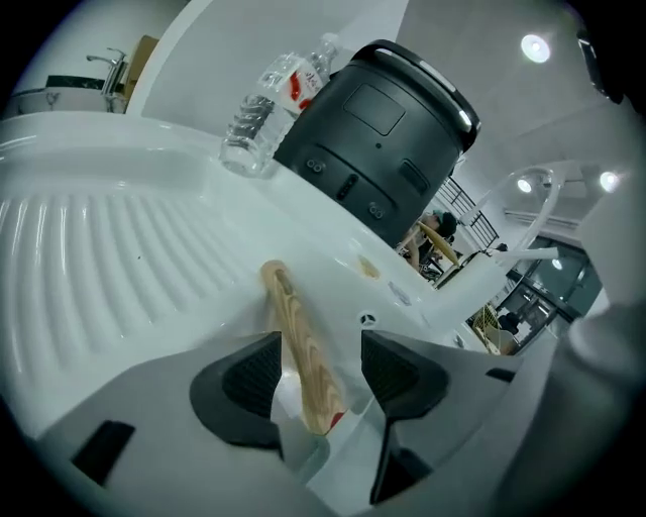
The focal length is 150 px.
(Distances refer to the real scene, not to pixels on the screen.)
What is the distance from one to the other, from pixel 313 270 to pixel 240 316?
0.083m

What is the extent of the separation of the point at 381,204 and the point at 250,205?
16.56 inches

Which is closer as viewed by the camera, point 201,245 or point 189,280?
point 189,280

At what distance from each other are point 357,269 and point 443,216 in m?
1.695

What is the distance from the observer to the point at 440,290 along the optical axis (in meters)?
0.180

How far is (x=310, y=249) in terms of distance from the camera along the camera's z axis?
0.514 ft

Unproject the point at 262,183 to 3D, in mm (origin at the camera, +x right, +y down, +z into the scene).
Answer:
(-87, -105, 196)

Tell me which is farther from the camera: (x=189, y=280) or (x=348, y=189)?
(x=348, y=189)

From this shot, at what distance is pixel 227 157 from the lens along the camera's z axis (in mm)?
150

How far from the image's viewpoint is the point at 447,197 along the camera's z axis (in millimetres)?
5167

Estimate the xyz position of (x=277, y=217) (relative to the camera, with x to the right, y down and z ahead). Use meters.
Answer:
(-0.050, -0.042, 0.156)

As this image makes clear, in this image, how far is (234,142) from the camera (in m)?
0.141

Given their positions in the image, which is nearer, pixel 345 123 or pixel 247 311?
pixel 247 311

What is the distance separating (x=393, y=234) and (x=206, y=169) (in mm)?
532

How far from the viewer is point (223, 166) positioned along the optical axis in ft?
0.510

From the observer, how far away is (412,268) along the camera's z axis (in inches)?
9.14

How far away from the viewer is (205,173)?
0.153 metres
